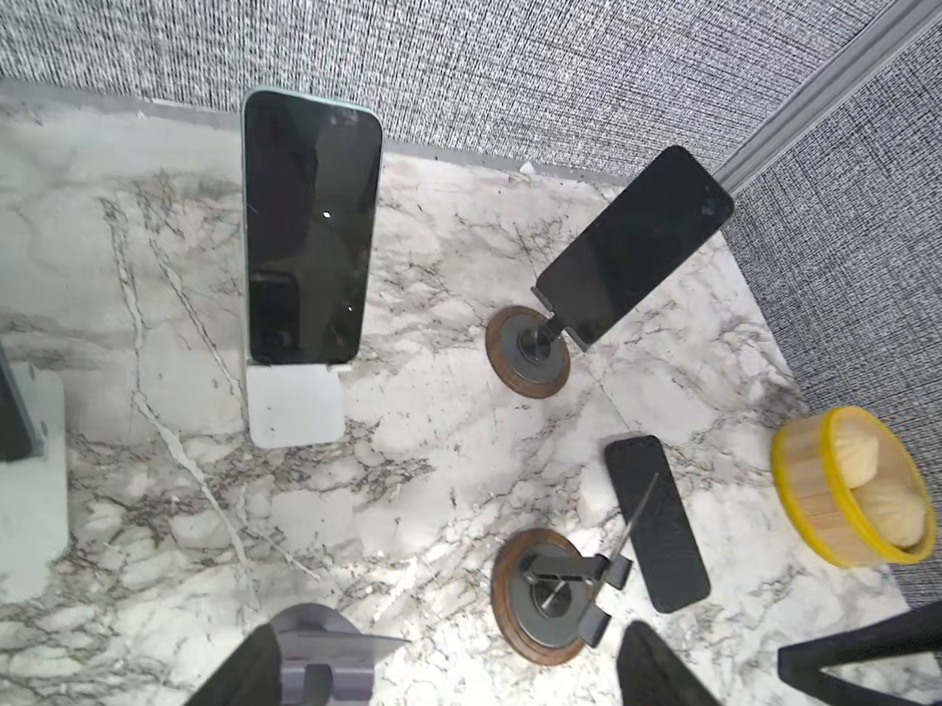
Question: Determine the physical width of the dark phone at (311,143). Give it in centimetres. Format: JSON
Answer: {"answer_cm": 6.8}

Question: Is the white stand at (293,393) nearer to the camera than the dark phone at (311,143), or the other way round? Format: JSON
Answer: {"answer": "dark phone"}

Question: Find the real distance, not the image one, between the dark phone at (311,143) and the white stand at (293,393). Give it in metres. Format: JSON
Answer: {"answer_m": 0.161}

